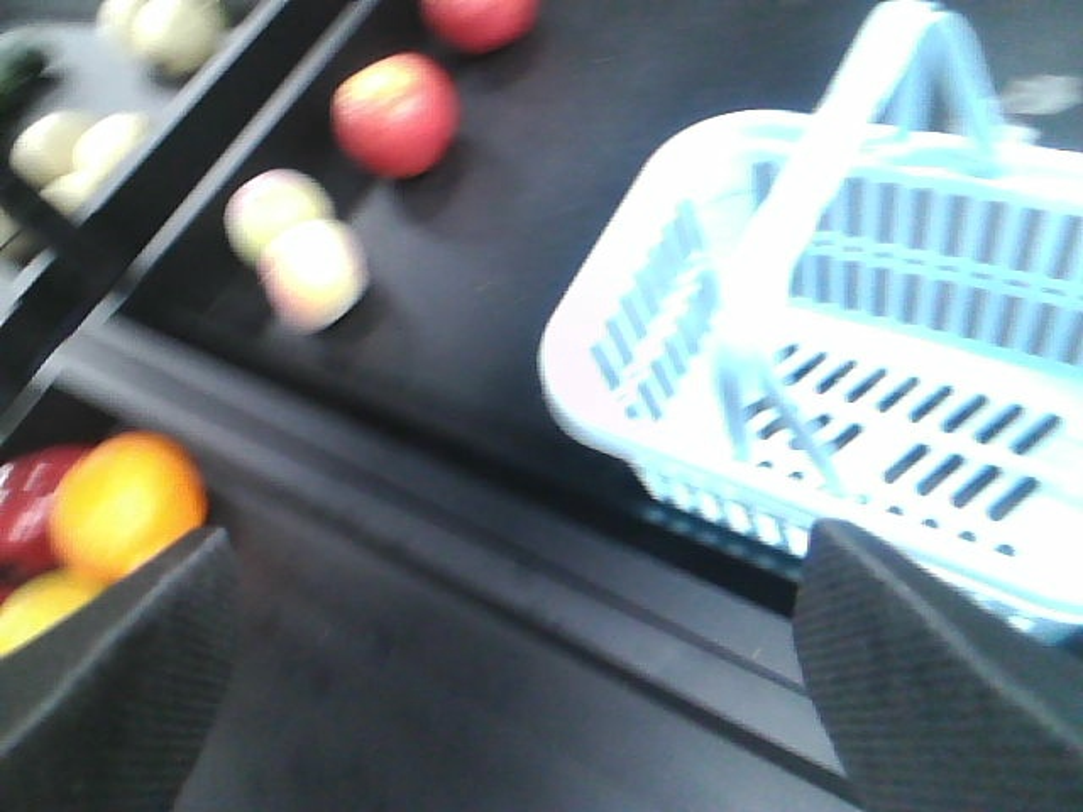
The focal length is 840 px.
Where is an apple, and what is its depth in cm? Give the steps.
Location: (396, 109)
Edges: (342, 146), (454, 90)
Size in the image = sqrt((454 - 342)^2 + (146 - 90)^2) = 125 px
Physical size: about 10.6 cm
Depth = focal length * physical size / size in the image = 840 * 10.6 / 125 = 71.2 cm
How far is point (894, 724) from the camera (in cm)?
8.7
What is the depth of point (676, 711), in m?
0.440
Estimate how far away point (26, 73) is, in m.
1.060
